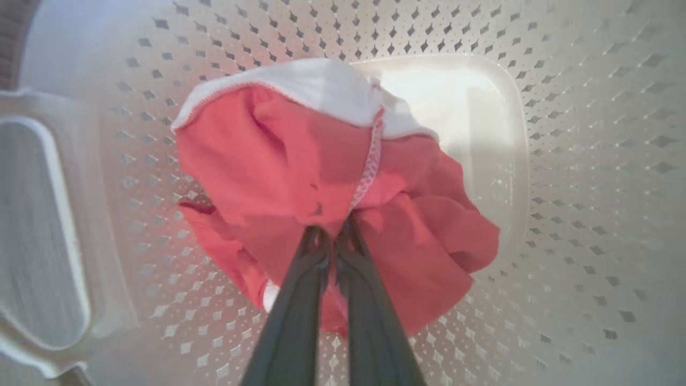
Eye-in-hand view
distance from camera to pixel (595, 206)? ~141 mm.
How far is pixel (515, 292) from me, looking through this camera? ~188 mm.
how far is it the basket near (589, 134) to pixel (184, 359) ~268 mm.
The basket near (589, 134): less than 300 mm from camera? Yes.
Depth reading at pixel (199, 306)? ~186 mm.
